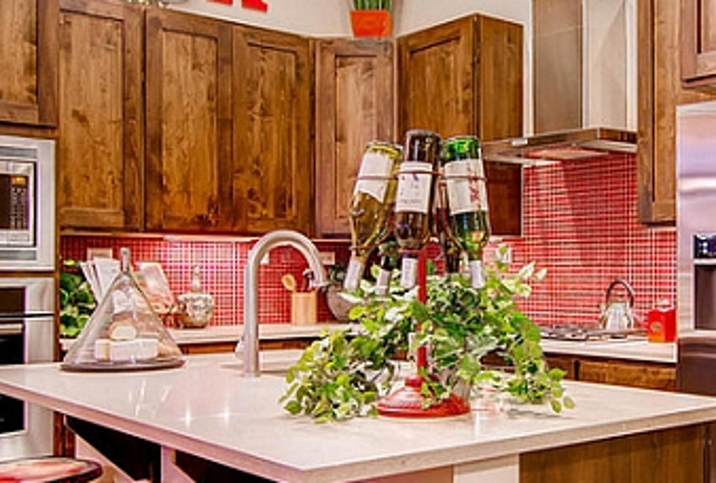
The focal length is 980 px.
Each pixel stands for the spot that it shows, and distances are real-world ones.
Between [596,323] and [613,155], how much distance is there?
78cm

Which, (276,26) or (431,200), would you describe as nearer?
(431,200)

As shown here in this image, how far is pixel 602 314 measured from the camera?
432 centimetres

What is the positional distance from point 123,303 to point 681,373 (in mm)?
1765

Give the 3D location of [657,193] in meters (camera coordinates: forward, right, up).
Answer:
(3.73, 1.17, 0.19)

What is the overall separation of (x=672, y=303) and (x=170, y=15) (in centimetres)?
267

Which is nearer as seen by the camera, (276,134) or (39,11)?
(39,11)

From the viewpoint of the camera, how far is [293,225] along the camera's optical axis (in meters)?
5.24

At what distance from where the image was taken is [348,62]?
5260 mm

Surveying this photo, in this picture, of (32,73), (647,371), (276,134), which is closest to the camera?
(647,371)

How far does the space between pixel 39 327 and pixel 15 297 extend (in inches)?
5.8

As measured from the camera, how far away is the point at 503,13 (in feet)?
16.5

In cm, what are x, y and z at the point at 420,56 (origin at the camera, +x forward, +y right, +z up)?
(509, 33, 95)

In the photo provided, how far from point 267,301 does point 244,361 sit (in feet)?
8.82

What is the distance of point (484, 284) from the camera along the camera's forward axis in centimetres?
188

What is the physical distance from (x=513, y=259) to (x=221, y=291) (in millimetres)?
1562

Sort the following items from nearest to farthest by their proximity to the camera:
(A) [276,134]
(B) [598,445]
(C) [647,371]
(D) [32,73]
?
(B) [598,445], (C) [647,371], (D) [32,73], (A) [276,134]

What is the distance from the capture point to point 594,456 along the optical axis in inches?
70.4

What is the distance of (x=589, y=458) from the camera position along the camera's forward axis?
1.78 m

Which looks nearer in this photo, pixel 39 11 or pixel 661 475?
pixel 661 475

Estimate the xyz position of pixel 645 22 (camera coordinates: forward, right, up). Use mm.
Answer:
(3768, 1129, 868)

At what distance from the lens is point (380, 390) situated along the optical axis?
192 centimetres

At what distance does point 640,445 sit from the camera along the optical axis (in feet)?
6.12
